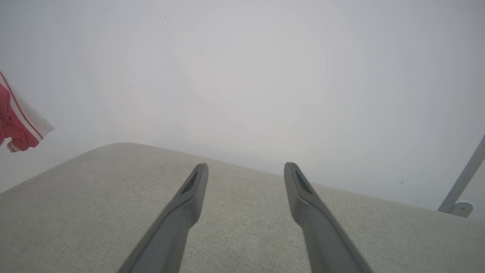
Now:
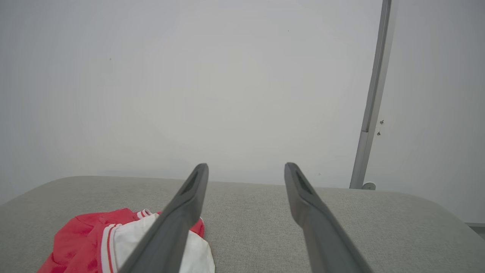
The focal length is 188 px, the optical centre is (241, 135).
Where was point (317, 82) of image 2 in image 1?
[435, 58]
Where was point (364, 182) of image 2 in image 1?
[458, 200]
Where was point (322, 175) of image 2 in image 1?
[405, 185]
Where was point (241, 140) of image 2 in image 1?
[304, 126]
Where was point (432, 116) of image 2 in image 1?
out of view
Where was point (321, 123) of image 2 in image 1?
[425, 118]
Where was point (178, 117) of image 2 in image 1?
[231, 91]
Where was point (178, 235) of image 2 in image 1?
on the gripper
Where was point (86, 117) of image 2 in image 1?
[138, 83]
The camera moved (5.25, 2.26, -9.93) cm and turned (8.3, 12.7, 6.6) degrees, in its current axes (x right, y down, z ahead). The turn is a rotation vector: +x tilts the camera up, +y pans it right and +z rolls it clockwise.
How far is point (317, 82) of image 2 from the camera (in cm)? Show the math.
Same point in image 1: (435, 58)
Lens distortion: too large to triangulate
Depth by eye ~ 53.1 cm
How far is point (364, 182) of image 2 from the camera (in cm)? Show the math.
Same point in image 1: (458, 200)
Lens distortion: too large to triangulate
Depth by eye ~ 67.8 cm
